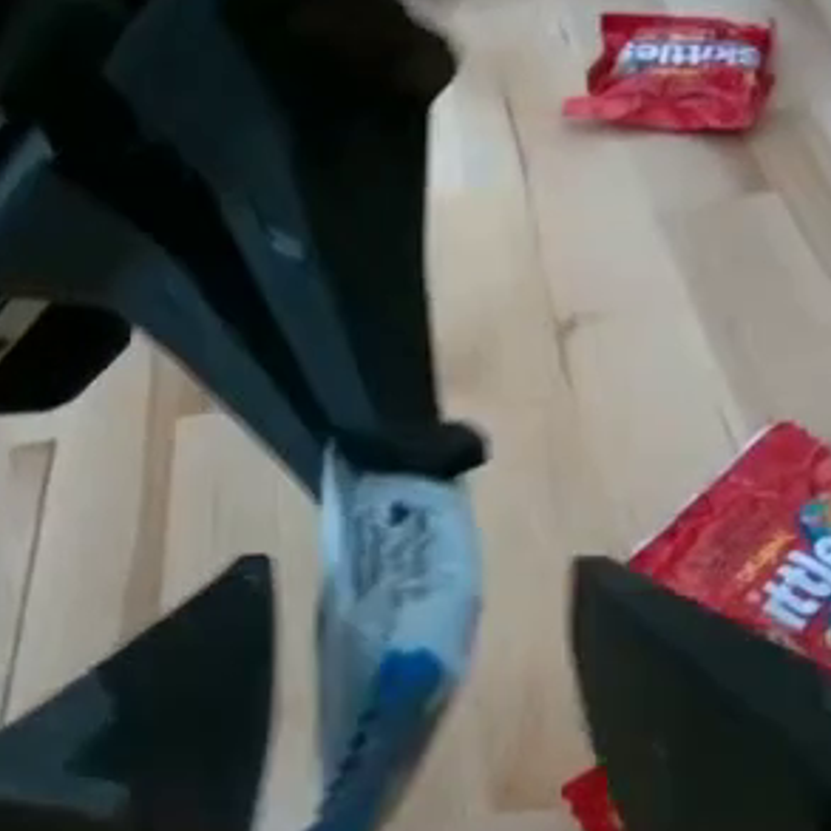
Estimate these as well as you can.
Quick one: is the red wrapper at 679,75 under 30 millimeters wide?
no

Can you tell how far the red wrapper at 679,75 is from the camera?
around 36.4 centimeters

